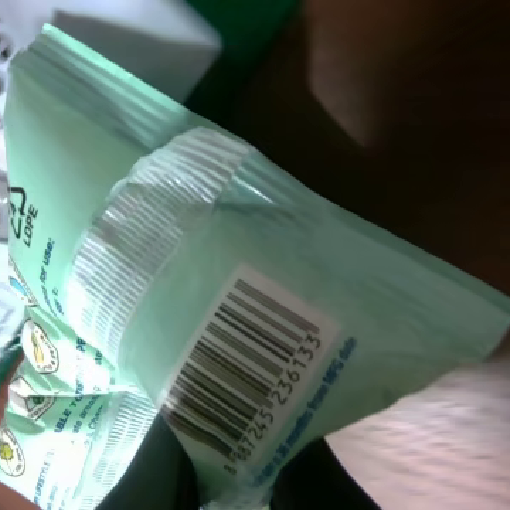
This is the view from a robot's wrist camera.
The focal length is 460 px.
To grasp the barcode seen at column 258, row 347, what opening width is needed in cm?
1.6
